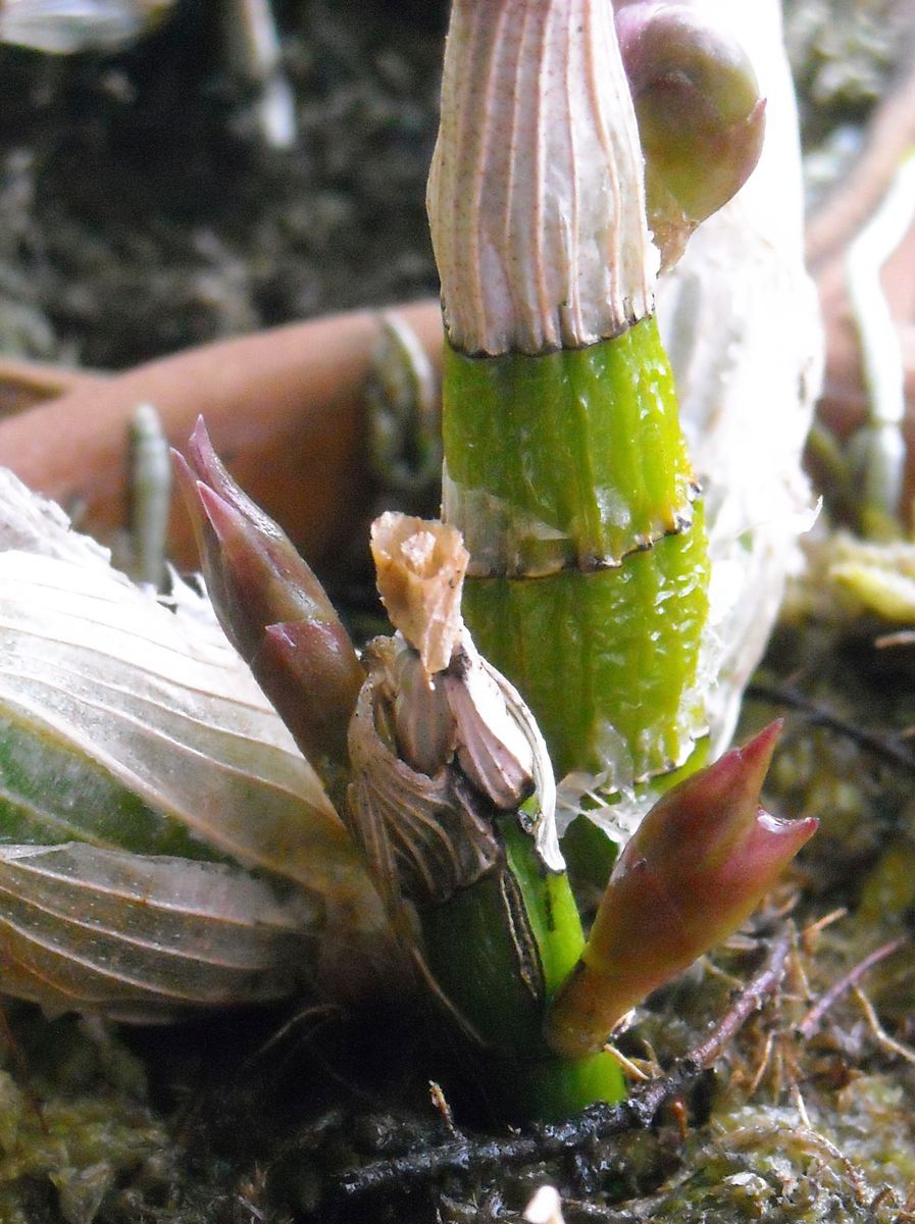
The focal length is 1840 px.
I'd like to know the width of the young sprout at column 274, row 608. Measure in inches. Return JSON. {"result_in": 0.3}
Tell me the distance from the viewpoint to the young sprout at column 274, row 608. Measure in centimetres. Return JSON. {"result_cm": 11.5}
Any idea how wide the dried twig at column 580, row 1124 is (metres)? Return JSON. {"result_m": 0.002}
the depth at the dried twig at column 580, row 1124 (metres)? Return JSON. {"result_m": 0.123}
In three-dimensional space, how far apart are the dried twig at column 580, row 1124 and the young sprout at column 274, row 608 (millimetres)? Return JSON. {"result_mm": 41}
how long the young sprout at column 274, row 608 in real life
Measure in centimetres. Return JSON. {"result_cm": 2.3}
